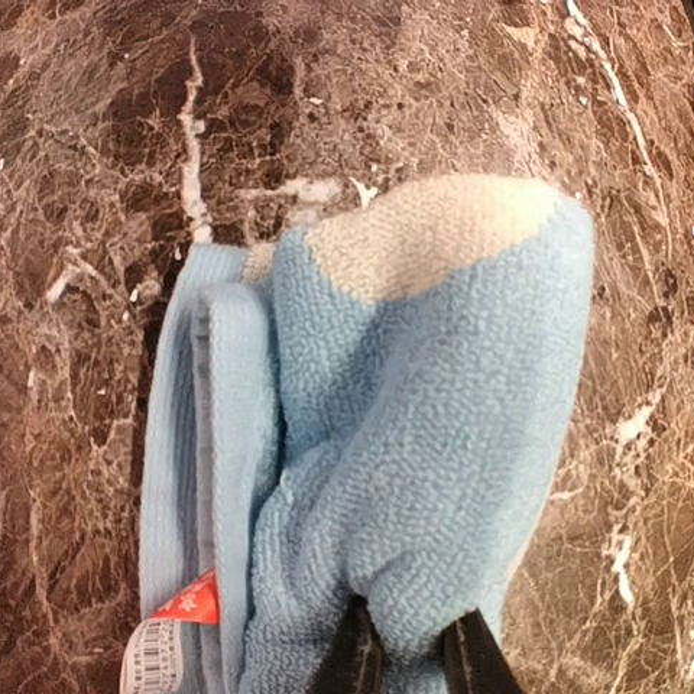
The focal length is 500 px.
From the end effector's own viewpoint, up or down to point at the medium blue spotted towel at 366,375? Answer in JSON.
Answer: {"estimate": "up"}
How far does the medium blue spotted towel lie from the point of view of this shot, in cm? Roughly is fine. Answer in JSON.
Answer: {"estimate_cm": 8}
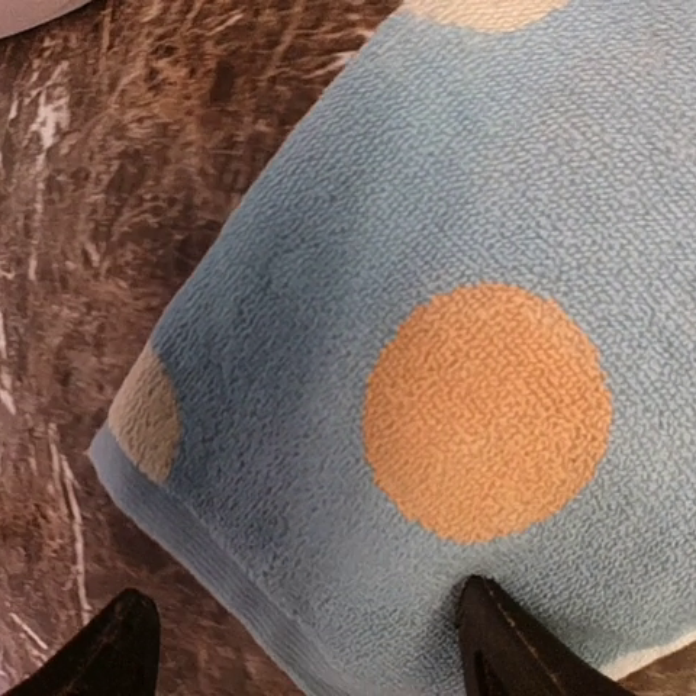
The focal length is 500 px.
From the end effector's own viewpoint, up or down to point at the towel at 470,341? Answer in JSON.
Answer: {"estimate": "up"}
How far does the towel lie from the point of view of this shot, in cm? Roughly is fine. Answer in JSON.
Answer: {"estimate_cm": 8}
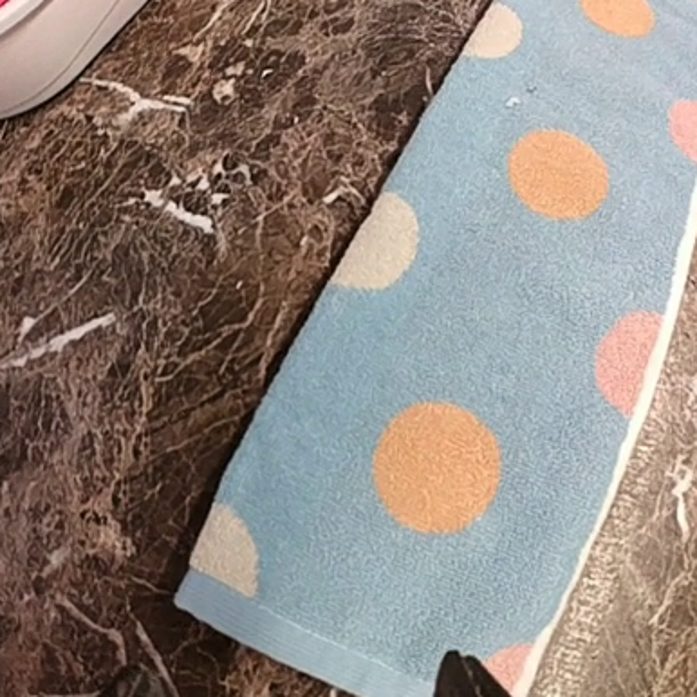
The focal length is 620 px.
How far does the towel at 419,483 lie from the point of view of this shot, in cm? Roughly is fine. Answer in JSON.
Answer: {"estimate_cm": 21}
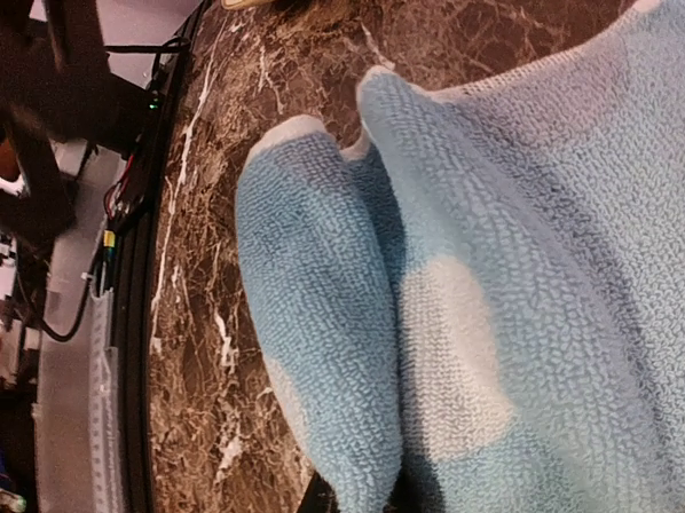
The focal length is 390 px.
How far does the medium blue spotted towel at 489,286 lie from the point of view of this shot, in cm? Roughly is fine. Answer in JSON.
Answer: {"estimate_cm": 7}
